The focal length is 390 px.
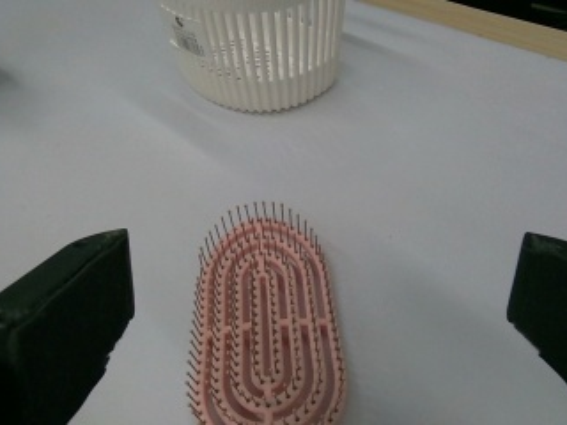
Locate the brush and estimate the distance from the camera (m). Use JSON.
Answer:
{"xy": [270, 310], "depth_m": 0.194}

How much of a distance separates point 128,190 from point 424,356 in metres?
0.212

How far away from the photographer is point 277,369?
0.174m

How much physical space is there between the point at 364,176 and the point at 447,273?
0.274ft

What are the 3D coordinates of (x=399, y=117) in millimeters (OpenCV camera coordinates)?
(88, -72, 294)

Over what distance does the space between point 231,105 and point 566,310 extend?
0.271 m

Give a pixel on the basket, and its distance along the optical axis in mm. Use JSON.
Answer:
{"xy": [256, 54], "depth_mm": 265}

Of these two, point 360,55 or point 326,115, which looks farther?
point 360,55

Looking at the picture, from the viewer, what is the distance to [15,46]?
41.2 cm

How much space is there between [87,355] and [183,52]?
0.270m

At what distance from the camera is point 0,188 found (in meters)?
0.279

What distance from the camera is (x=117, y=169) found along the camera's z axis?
0.925 ft

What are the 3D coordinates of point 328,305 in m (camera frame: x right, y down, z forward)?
(0.023, 0.048, 0.199)

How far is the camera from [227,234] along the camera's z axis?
22.2 centimetres

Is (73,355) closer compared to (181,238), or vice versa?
(73,355)

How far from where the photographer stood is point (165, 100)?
0.329 metres

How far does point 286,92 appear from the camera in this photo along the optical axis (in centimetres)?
29.2

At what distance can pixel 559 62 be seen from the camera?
320 millimetres

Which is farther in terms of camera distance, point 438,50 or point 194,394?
point 438,50
